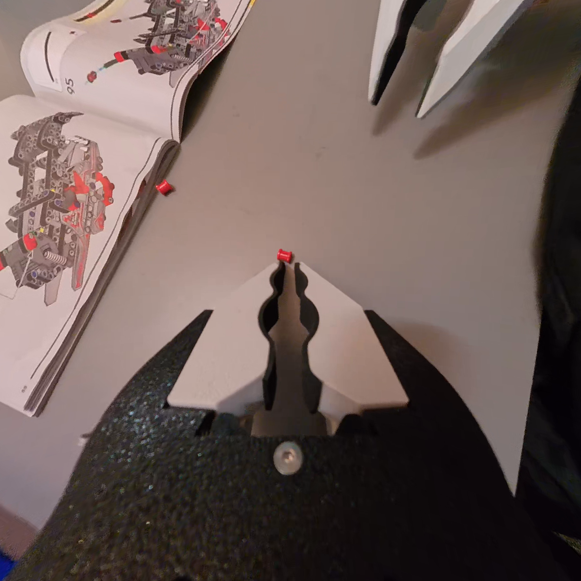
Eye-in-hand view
Along the camera's viewing axis, how much farther is pixel column 350, row 108 than pixel column 71, row 449? (in centimeters) A rough figure will do. Say it as you would aloud. four centimetres
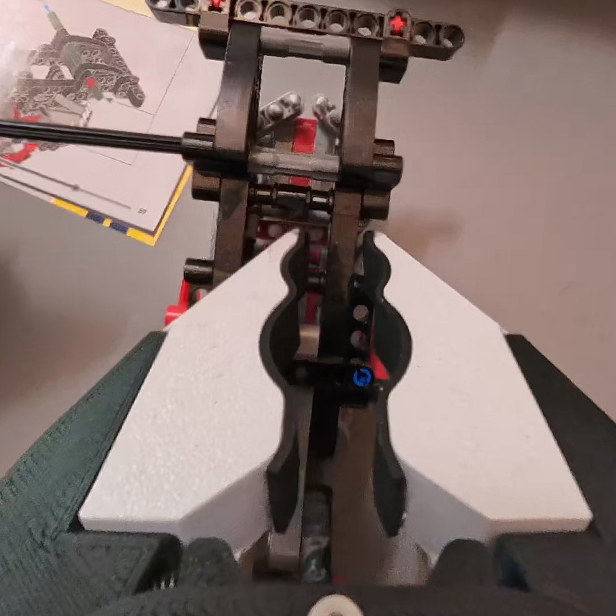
Along the camera's viewing axis, how much farther is pixel column 179, row 113 than pixel column 388, row 247? (in centimeters) A rough figure will do. Say it as you would aloud. twelve centimetres
